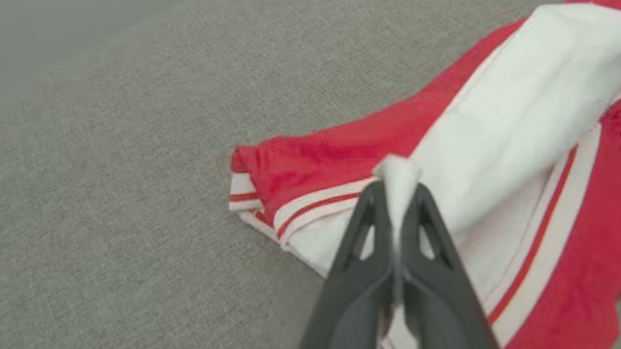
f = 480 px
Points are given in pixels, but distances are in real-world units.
The direct distance between pixel [439, 22] and pixel [365, 2] works out to 2.2 inches.
Going straight from pixel [44, 60] to pixel [485, 114] covers 25.6 inches.
Pixel [151, 162] is at a depth of 10.9 inches.
